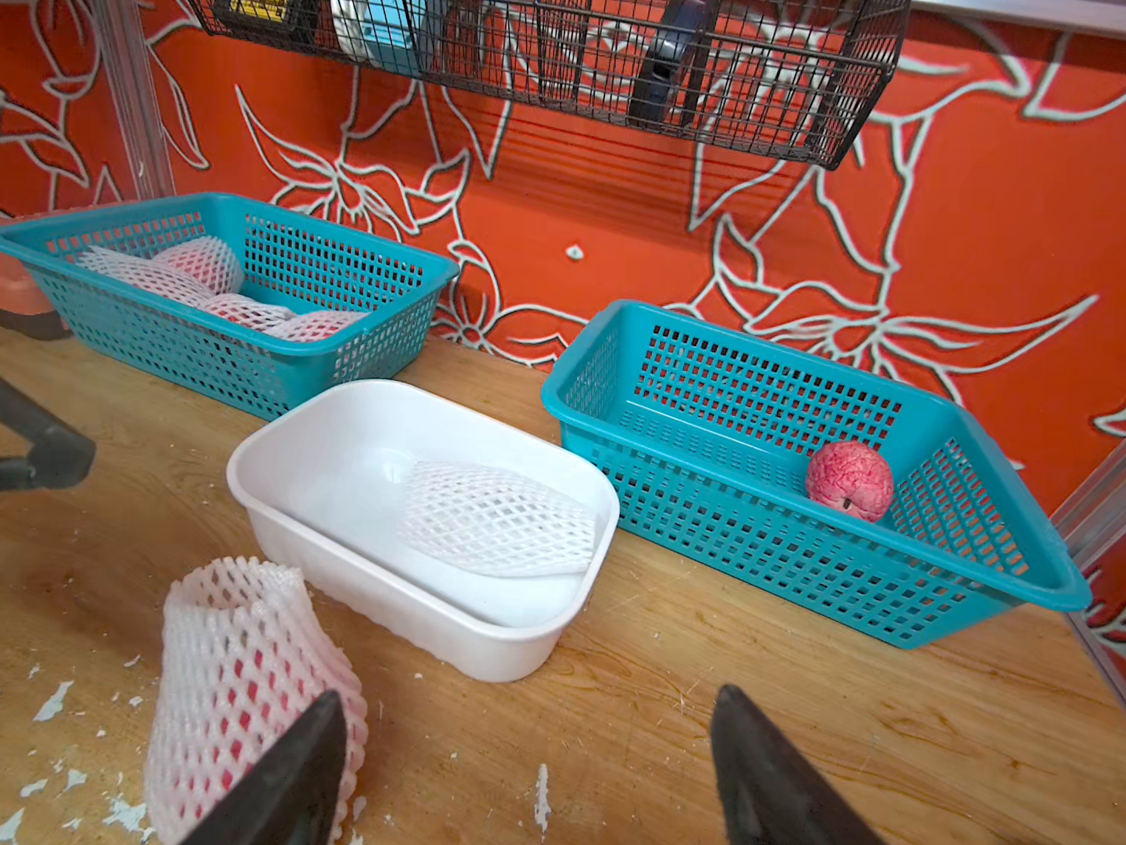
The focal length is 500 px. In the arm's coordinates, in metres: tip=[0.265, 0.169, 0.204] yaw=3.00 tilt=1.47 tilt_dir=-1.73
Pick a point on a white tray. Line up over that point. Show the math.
White tray: pixel (318, 474)
Going straight down, the gripper lands: below the image
Offset right in the image ≈ -0.149 m
Offset up in the image ≈ 0.267 m
Image right, in the arm's axes = (cos(yaw), sin(yaw)) = (cos(3.00), sin(3.00)) = (-0.990, 0.141)
Image up, in the arm's axes = (-sin(yaw), cos(yaw)) = (-0.141, -0.990)
Move = offset right · image right + offset up · image up = -0.149 · (-0.990, 0.141) + 0.267 · (-0.141, -0.990) = (0.110, -0.285) m
Target = tip + move = (0.265, 0.169) + (0.110, -0.285) = (0.375, -0.116) m
Distance to move = √(0.110² + (-0.285)²) = 0.305 m
Lined up already (within 0.02 m)? 0.305 ≥ 0.02, so no
